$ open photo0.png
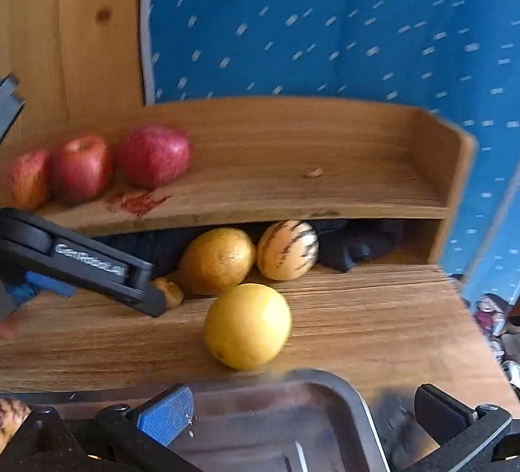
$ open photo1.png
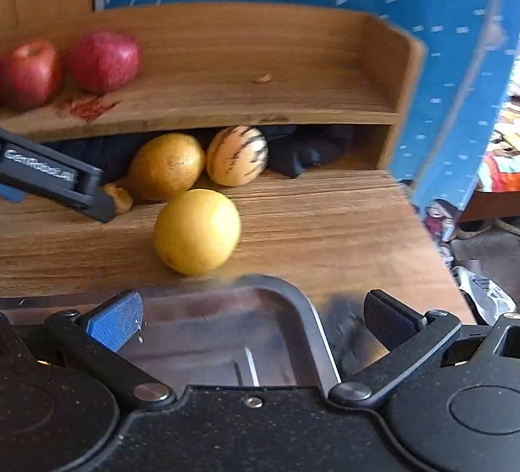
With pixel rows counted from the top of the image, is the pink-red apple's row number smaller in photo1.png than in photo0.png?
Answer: yes
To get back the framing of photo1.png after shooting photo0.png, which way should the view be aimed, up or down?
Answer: down
